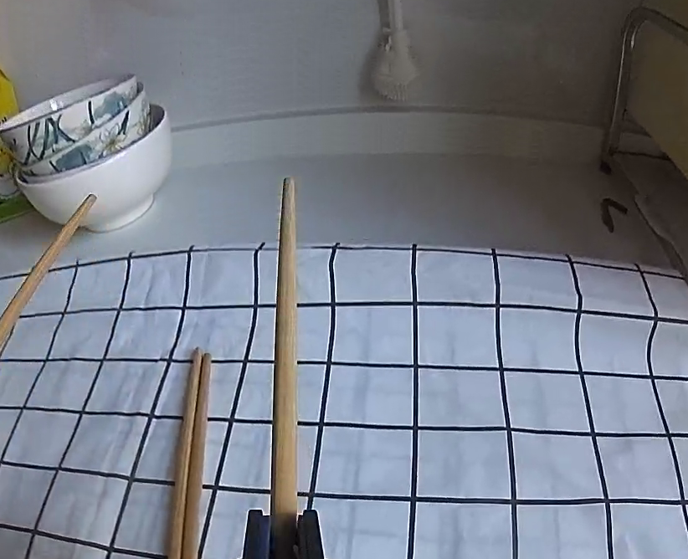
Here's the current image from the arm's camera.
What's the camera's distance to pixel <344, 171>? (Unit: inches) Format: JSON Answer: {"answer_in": 17.4}
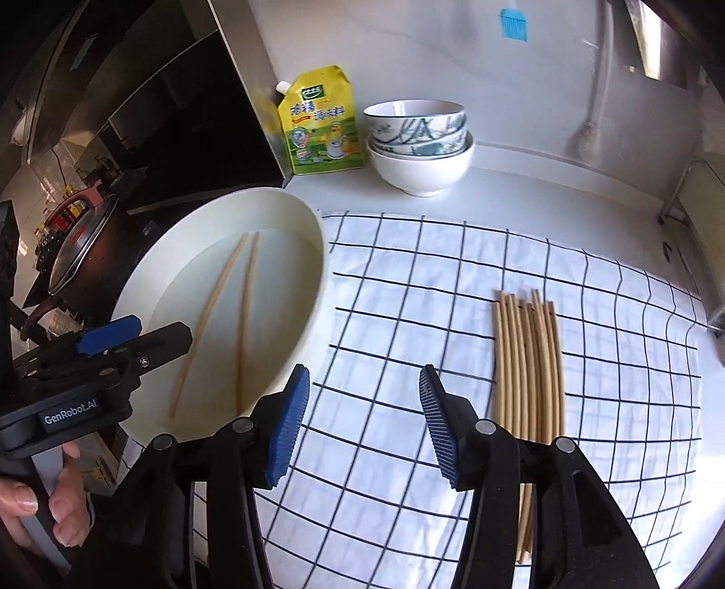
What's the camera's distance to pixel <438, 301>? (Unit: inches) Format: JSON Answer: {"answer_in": 10.2}
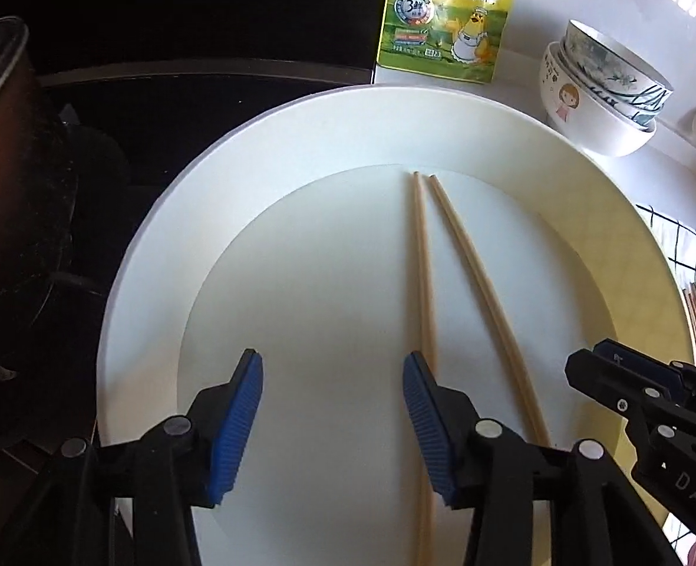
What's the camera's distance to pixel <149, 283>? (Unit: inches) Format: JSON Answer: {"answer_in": 5.2}
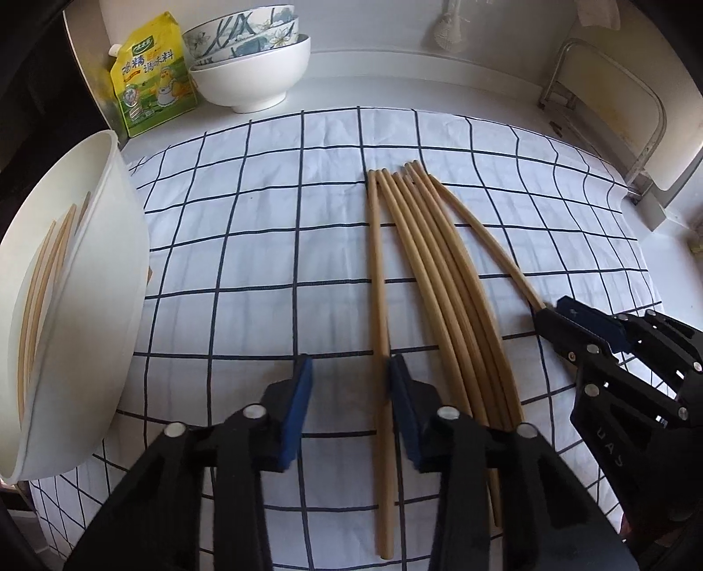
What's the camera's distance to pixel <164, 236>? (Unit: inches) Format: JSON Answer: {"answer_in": 6.4}
